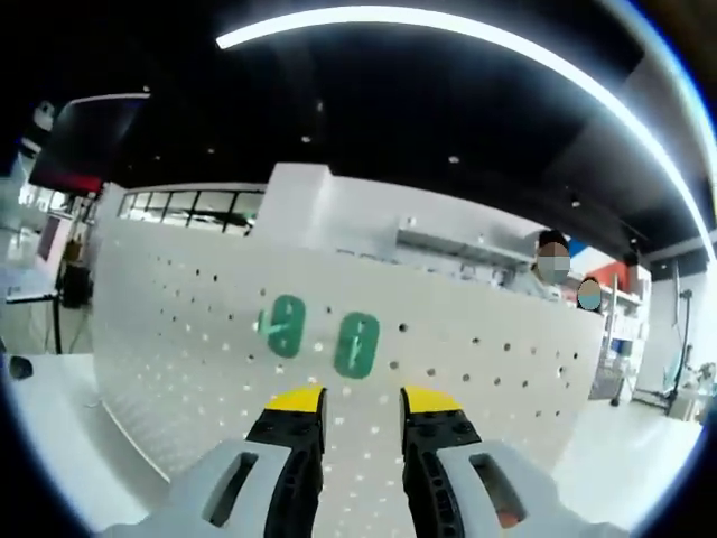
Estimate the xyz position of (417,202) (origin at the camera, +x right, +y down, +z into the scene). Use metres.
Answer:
(0.651, -0.888, 2.679)

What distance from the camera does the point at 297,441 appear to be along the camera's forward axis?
0.200 feet

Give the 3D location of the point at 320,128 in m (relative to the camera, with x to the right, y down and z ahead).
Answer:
(-0.418, -1.495, 2.027)

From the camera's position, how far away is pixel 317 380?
15.3 cm

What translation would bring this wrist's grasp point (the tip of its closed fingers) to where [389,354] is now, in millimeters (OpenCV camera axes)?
(6, -4, 22)

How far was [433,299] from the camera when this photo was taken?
0.150 metres

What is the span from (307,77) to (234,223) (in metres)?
2.678

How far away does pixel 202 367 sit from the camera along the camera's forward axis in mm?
166

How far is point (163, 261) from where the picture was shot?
7.32 inches

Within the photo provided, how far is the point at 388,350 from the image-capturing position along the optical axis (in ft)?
0.491

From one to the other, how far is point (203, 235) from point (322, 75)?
1.982 meters

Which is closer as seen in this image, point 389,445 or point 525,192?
point 389,445

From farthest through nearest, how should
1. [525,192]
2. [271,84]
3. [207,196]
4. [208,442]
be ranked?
[207,196], [525,192], [271,84], [208,442]

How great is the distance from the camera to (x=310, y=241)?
261.0 centimetres

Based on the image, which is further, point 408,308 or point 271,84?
point 271,84

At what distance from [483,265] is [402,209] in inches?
45.45

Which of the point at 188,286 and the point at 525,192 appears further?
the point at 525,192

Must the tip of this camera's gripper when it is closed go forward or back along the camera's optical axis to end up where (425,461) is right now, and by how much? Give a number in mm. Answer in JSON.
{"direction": "back", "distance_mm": 80}

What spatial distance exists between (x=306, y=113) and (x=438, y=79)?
1264 mm

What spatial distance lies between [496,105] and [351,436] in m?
2.116

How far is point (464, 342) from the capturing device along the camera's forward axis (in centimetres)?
14.4

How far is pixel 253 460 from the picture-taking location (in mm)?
50

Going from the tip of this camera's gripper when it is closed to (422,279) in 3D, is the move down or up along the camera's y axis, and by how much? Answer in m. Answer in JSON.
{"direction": "up", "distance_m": 0.054}

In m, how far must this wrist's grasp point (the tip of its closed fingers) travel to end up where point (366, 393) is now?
0.033

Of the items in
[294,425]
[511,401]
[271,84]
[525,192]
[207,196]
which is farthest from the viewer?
[207,196]

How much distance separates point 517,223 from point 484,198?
1.758ft

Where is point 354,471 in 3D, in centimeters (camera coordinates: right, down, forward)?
(-0.6, 15.2, 14.0)
